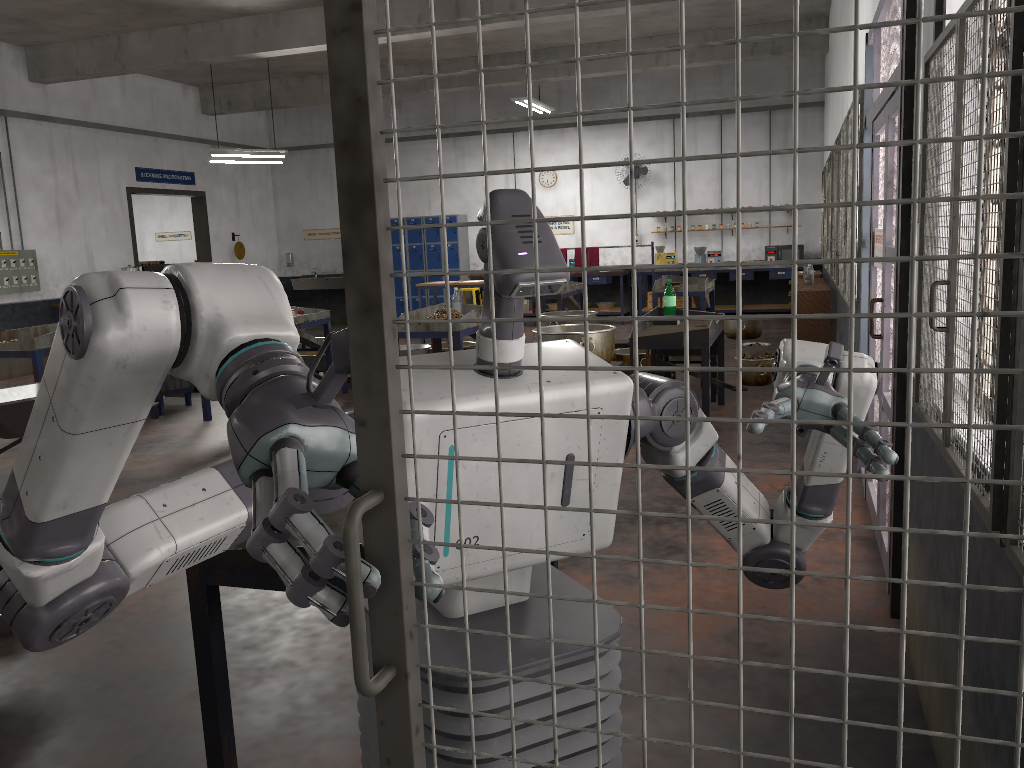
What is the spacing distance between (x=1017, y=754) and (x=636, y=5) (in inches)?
351.21

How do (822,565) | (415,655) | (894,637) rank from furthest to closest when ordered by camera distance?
(822,565)
(894,637)
(415,655)

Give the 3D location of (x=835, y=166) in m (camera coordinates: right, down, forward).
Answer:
(2.844, -1.912, 7.785)

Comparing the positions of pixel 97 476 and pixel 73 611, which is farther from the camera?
pixel 73 611

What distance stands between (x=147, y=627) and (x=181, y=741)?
35.13 inches

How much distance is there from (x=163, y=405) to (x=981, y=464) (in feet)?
23.52

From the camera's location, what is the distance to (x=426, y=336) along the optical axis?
21.311 ft

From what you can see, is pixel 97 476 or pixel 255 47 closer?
pixel 97 476

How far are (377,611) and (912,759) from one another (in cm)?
226.1

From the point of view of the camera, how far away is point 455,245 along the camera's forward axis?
1433.0 centimetres

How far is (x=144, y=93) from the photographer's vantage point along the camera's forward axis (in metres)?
12.58

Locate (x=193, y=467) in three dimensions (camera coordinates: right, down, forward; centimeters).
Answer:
(-205.9, 54.0, 572.6)

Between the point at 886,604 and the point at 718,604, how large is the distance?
596mm

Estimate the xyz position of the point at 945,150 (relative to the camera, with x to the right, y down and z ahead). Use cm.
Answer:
(97.9, -52.8, 200.1)

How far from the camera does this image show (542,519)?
1217 millimetres

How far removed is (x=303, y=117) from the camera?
600.69 inches

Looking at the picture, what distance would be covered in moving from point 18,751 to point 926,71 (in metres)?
3.07

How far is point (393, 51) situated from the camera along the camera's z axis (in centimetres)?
1179.3

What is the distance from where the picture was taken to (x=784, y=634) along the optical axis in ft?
9.85

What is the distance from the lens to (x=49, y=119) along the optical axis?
1092.8 cm

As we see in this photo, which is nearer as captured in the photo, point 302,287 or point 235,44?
point 235,44

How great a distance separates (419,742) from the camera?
0.50 meters

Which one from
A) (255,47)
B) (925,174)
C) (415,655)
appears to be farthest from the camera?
(255,47)
